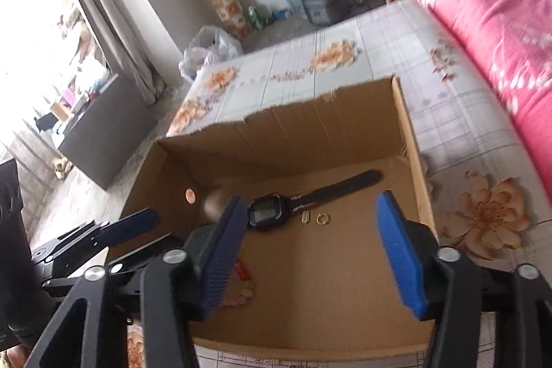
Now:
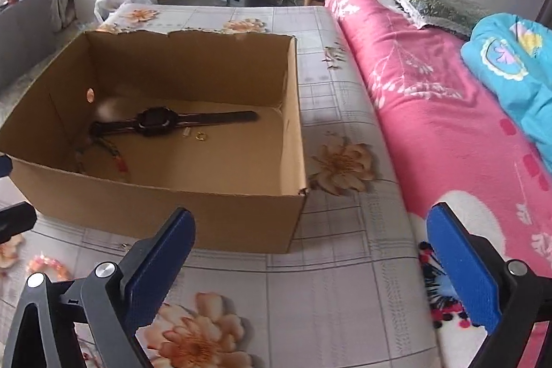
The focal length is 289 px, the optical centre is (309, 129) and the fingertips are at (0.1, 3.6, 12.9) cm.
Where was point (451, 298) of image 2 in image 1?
out of view
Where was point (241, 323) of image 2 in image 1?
out of view
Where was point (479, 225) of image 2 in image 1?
out of view
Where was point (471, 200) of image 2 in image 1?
out of view
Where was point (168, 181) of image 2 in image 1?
[297, 284]
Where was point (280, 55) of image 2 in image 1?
[384, 101]
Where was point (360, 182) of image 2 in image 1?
[515, 235]
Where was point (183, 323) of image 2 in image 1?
out of view
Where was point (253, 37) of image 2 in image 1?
[344, 93]
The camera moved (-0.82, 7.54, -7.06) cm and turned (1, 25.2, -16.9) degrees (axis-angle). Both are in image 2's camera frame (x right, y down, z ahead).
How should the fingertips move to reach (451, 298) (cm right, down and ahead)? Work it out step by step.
Match in image 1: out of view, so can't triangulate
Estimated depth: about 22.5 cm
Right of the camera: about 14.2 cm
Down from the camera: about 16.8 cm
From the fingertips = (right, down, depth) - fingertips = (14.2, 16.8, 22.5) - (0.1, 3.6, 12.9) = (14.1, 13.2, 9.6) cm
Between the fingers? no
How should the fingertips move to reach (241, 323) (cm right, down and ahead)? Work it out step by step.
Match in image 1: out of view, so can't triangulate
Estimated depth: about 20.7 cm
Right of the camera: about -5.9 cm
Down from the camera: about 17.1 cm
From the fingertips = (right, down, depth) - fingertips = (-5.9, 17.1, 20.7) - (0.1, 3.6, 12.9) = (-6.0, 13.5, 7.8) cm
Between the fingers? no
